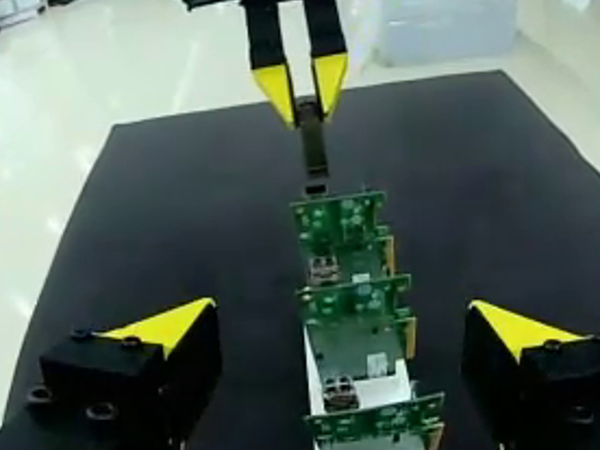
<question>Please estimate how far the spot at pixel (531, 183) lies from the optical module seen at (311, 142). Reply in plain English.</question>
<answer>Estimated: 0.35 m.</answer>
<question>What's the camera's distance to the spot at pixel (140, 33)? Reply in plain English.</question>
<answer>Roughly 3.55 m.</answer>
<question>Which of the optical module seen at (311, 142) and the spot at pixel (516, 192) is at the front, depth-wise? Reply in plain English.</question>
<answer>That's the optical module seen at (311, 142).</answer>
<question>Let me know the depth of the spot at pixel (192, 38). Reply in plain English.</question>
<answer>Roughly 3.28 m from the viewpoint.</answer>
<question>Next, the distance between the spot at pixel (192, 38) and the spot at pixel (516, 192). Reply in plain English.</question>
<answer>Just about 3.30 m.</answer>
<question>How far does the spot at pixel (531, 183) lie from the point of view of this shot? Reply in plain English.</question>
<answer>0.50 m, roughly.</answer>
